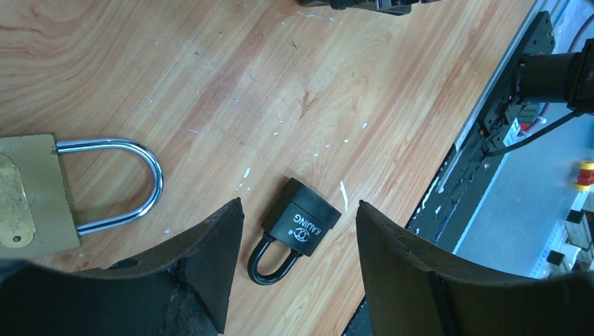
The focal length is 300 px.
In the photo, the gold padlock at x=28, y=192 is found to the left of the gripper.
Only counting the approach direction, the black padlock at x=301, y=222 is forward of the fingertip plane by 0.040 metres.
Counting only the direction the gripper points, the gold padlock at x=28, y=192 is ahead of the jaw tips by 0.007 metres.
